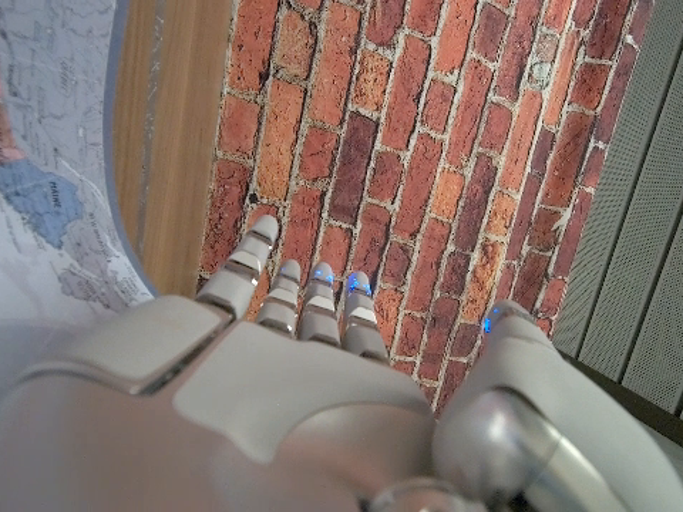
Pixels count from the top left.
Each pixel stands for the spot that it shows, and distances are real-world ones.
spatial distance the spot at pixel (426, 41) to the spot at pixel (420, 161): 19.1 centimeters
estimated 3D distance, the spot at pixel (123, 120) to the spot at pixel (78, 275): 13.5 centimeters
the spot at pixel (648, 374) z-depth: 120.0 centimeters
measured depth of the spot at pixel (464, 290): 68.4 centimeters
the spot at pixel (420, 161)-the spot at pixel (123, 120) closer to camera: The spot at pixel (123, 120)
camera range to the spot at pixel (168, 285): 42.7 centimeters
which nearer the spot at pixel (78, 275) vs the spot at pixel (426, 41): The spot at pixel (78, 275)
